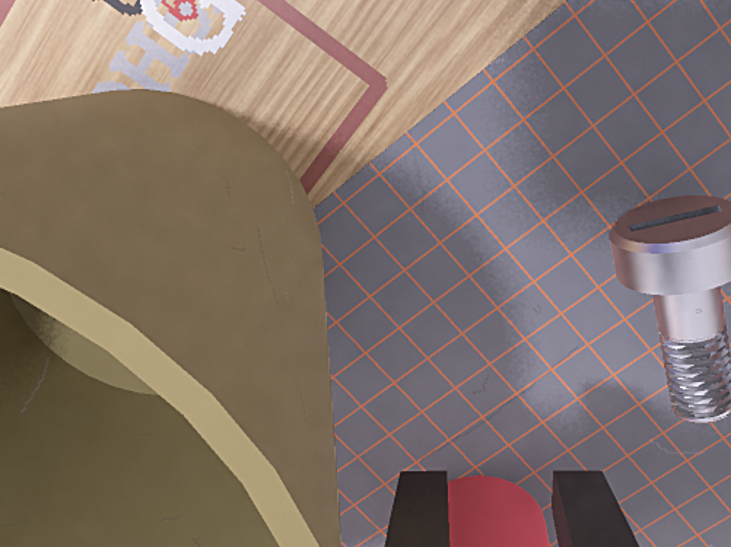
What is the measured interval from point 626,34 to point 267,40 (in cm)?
6.2

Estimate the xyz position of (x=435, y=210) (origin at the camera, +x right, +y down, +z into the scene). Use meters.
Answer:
(0.013, -0.012, 0.160)

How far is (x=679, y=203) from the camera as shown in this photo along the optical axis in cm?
15.0

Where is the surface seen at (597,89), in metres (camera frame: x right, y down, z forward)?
(0.041, -0.032, 0.149)

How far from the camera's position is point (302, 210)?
146 millimetres

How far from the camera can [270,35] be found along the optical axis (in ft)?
0.491

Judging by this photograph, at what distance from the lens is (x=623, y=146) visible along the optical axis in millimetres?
152

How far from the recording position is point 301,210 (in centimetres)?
14.4

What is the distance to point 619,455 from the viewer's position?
178 millimetres

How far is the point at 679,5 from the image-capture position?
0.466 feet

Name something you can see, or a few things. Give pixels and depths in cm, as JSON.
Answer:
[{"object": "cup", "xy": [181, 305], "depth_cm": 7.3}, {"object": "bolt", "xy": [683, 269], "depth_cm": 13.7}]

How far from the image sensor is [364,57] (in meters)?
0.150
